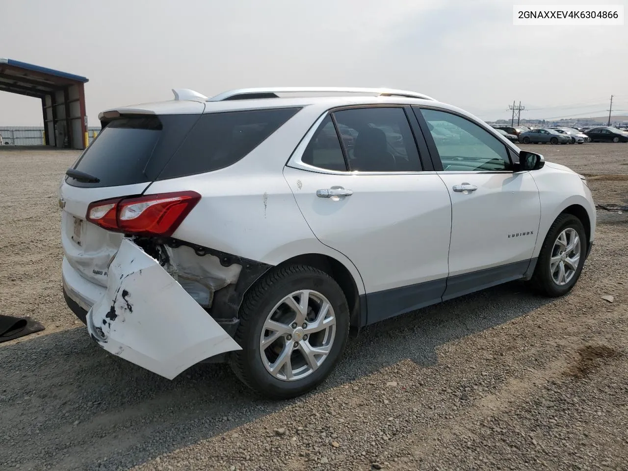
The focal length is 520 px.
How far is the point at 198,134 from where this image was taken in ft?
9.35

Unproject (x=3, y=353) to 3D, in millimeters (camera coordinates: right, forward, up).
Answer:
(-2209, 3680, -843)

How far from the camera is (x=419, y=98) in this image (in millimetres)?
3941

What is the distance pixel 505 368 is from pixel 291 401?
1468 mm

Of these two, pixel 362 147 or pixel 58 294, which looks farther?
pixel 58 294

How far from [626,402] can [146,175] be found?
3019mm

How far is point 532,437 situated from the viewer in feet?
8.93

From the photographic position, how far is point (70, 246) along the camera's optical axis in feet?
10.8

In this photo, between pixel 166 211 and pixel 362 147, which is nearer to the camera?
pixel 166 211

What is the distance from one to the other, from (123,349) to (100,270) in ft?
2.06

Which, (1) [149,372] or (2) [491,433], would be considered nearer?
(2) [491,433]

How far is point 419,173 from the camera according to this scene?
3.63 m

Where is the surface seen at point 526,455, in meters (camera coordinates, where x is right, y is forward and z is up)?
(1.06, 2.59, -1.10)

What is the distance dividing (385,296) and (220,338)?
4.06ft

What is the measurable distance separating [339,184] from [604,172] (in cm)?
1604

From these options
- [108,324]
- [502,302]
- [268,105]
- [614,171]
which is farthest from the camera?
[614,171]

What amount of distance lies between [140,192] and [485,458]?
219cm

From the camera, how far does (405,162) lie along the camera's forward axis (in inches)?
142

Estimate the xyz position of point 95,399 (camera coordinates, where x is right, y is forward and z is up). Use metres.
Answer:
(-1.31, 3.11, -0.98)

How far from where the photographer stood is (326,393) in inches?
125

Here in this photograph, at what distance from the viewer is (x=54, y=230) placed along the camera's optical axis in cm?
737

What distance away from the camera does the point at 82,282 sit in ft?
10.3

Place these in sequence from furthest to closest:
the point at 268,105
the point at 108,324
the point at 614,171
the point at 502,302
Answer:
the point at 614,171
the point at 502,302
the point at 268,105
the point at 108,324
